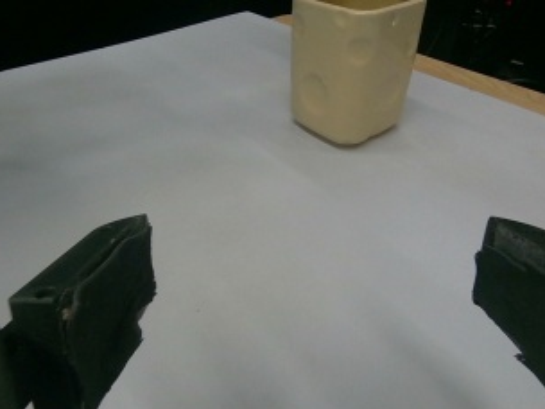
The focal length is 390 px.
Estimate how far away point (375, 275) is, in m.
0.23
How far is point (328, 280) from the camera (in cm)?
23.0
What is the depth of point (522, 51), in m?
1.68
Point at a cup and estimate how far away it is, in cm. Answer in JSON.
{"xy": [354, 34], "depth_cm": 26.5}
